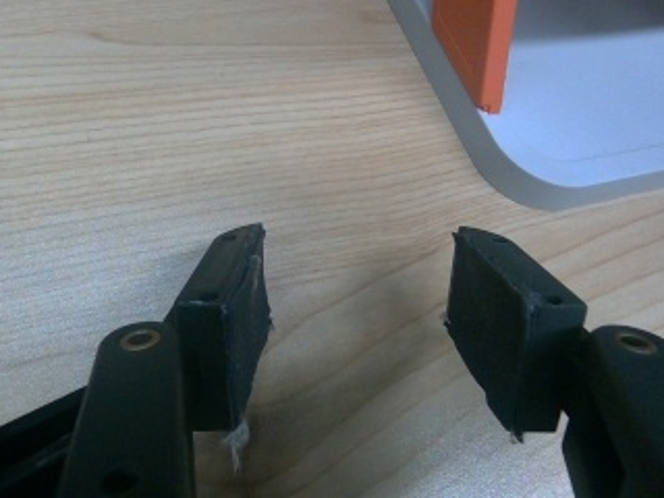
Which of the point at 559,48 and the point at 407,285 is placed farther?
the point at 559,48

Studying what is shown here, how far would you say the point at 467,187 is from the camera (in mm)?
137

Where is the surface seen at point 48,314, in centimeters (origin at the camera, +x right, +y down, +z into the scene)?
(-6.4, 1.5, 9.9)

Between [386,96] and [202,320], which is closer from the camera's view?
[202,320]

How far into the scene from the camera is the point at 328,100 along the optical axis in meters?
0.142

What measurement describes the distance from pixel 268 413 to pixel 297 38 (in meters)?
0.120

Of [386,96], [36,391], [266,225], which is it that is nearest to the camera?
[36,391]

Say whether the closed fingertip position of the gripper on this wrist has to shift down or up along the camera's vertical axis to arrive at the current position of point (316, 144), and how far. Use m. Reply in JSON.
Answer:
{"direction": "up", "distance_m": 0.039}

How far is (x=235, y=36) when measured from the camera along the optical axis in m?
0.146

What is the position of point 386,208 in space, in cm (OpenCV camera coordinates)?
(1.5, -1.1, 12.8)

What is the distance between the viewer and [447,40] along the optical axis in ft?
0.462

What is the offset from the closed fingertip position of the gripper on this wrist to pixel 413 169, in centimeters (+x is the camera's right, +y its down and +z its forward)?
(1.9, -3.1, 2.2)

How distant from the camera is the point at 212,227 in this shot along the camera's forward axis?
116mm

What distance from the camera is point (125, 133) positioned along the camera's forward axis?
122mm

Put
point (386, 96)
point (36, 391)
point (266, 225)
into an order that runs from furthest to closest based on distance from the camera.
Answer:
1. point (386, 96)
2. point (266, 225)
3. point (36, 391)

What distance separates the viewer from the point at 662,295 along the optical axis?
133 millimetres

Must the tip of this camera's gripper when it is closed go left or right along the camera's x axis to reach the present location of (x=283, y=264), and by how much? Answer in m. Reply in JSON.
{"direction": "left", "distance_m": 0.018}

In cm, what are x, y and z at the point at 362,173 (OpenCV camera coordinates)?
(0.9, -2.2, 13.2)

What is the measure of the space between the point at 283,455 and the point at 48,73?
0.402ft

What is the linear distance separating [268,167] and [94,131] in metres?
0.048

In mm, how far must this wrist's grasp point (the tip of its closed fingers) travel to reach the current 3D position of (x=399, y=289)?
13

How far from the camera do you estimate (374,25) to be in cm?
16.1

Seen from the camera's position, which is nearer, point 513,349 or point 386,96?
point 513,349

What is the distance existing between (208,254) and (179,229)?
33 mm

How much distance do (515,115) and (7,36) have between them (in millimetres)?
155

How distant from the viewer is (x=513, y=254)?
0.085m
